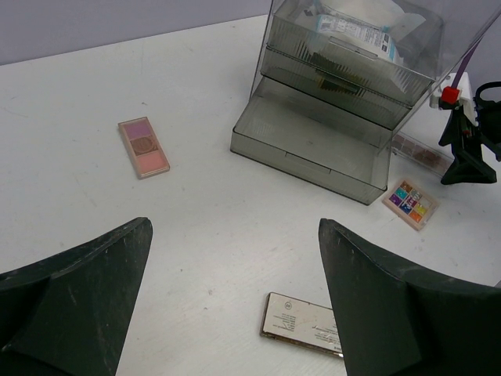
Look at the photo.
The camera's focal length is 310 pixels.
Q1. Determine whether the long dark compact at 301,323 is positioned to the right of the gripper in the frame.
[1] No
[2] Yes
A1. [2]

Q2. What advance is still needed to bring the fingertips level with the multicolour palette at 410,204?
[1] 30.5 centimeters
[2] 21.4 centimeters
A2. [2]

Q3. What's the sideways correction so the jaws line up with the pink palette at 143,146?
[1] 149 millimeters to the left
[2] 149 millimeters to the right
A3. [1]

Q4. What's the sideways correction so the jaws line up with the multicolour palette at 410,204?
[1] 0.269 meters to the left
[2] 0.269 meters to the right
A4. [2]

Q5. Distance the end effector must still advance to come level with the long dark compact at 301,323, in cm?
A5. 2.6 centimeters

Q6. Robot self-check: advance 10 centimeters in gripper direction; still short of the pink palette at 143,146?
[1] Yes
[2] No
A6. [1]

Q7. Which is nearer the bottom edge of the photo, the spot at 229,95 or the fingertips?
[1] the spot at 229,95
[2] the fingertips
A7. [2]

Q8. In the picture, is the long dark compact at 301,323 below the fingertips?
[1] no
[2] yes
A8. [2]

